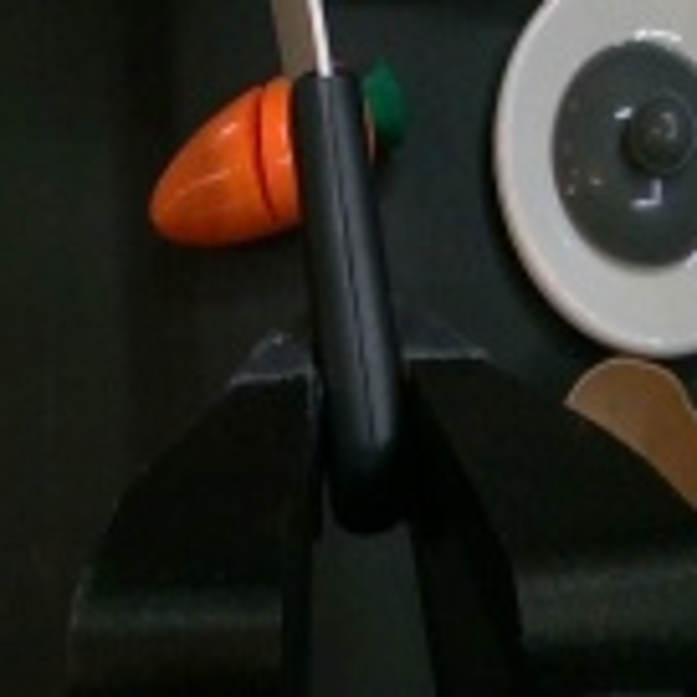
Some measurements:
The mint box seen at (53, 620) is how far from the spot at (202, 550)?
I don't see a mint box.
distance from the spot at (17, 105) to the carrot seen at (233, 161)?
~9.6 cm
